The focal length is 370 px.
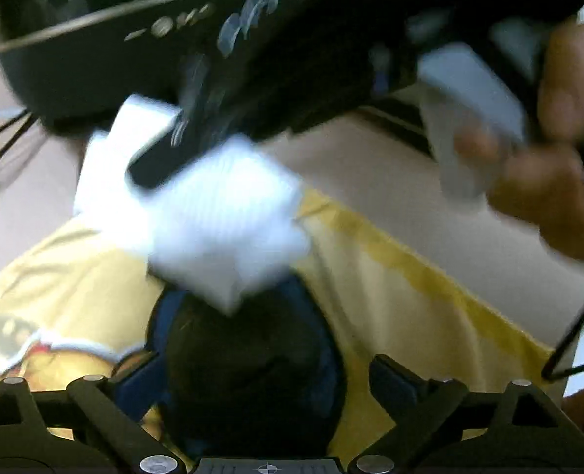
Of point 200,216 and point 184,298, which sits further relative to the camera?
point 184,298

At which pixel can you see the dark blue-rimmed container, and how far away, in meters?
[251,367], 0.160 meters

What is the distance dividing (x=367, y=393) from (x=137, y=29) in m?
0.24

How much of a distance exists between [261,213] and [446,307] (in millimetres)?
139

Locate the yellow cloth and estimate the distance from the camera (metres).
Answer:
[413, 299], 0.206 metres

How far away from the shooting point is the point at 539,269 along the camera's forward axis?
0.23m

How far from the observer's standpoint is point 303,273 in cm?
21.7

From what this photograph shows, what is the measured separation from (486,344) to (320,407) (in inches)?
4.22

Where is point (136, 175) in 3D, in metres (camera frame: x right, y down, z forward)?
(-0.062, -0.026, 0.138)

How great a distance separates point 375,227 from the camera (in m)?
0.25

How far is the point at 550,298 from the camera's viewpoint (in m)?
0.21

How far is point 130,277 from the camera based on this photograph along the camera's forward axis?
0.696ft

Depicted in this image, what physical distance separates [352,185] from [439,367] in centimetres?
14.9

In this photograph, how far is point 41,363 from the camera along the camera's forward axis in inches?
6.66

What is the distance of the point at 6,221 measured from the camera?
25.2 centimetres

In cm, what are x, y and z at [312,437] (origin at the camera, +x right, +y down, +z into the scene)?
(1.0, 8.8, 14.5)

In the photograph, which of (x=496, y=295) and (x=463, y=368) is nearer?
(x=463, y=368)

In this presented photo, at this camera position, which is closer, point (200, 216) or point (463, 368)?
point (200, 216)

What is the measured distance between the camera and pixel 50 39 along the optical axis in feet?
0.52
